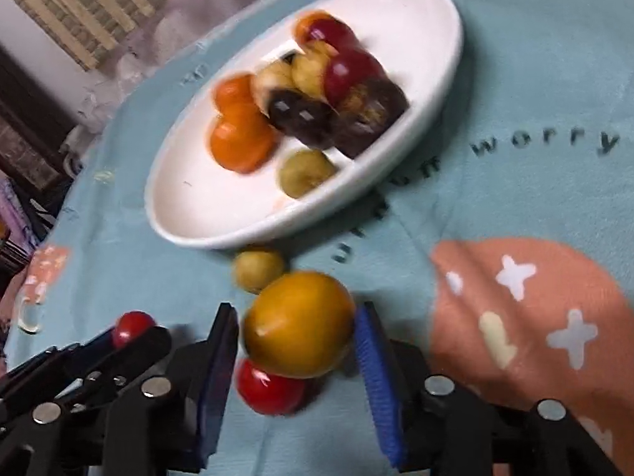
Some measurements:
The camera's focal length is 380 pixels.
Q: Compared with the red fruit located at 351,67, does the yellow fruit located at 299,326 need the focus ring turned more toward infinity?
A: No.
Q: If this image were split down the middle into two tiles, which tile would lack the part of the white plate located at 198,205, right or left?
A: Right.
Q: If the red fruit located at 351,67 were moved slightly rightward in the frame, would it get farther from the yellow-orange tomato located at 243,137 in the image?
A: Yes.
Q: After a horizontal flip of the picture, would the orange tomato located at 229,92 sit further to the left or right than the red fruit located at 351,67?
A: Right.
